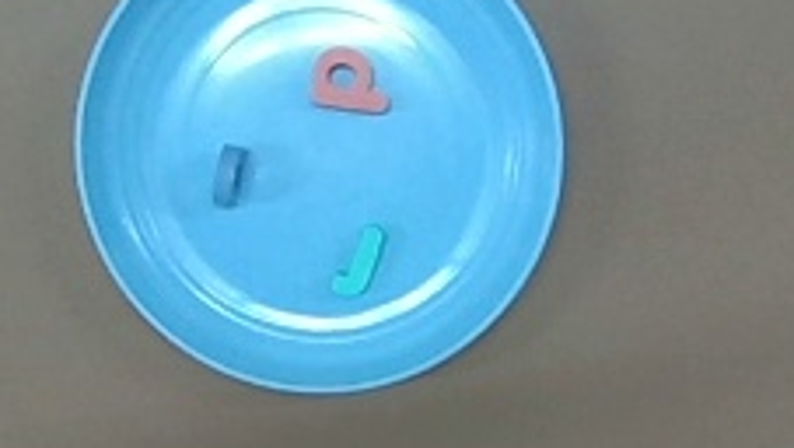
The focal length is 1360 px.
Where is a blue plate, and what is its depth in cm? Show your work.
Position in the image: (162, 257)
Endpoints: (75, 148), (564, 148)
Span in the image = 564 - 75 = 489 px
Real span: about 19.8 cm
Distance from the camera = focal length * real span / span in the image = 1360 * 19.8 / 489 = 55.1 cm
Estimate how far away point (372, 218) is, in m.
0.572
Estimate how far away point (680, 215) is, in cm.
58.1
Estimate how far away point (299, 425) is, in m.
0.597
